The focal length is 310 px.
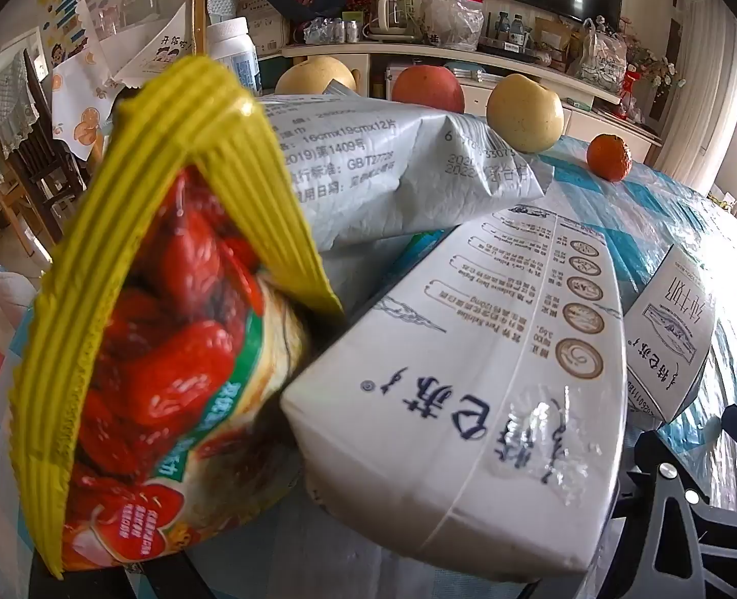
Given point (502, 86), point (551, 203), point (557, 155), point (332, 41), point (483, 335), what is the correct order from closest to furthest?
point (483, 335) → point (551, 203) → point (502, 86) → point (557, 155) → point (332, 41)

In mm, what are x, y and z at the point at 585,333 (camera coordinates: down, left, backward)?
(9, -57, -68)

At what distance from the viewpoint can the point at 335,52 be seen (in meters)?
0.917

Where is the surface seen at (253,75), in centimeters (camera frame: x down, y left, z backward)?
(-21.6, 10.9, -22.9)

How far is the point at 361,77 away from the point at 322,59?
1014 mm

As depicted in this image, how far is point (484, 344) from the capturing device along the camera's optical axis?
0.211ft

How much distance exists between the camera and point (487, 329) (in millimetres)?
68

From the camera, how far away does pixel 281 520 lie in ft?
0.286

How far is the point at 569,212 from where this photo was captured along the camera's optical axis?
0.197 m

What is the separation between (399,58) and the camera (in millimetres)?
968

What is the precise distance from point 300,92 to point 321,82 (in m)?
0.021

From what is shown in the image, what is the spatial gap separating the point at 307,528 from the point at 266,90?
149.8 centimetres

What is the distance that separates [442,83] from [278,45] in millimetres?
1241

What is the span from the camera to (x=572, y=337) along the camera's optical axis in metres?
0.067

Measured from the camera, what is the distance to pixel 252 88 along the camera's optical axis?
9.32 inches

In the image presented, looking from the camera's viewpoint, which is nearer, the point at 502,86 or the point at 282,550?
the point at 282,550

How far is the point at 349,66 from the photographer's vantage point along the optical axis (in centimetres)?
97.2

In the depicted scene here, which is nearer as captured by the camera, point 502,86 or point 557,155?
point 502,86

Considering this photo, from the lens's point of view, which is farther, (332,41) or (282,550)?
(332,41)

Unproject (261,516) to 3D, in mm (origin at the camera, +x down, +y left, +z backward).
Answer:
(77, 38, -87)

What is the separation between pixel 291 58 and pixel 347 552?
1444mm

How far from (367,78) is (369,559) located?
1.338m

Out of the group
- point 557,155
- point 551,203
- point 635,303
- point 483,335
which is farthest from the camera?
point 557,155
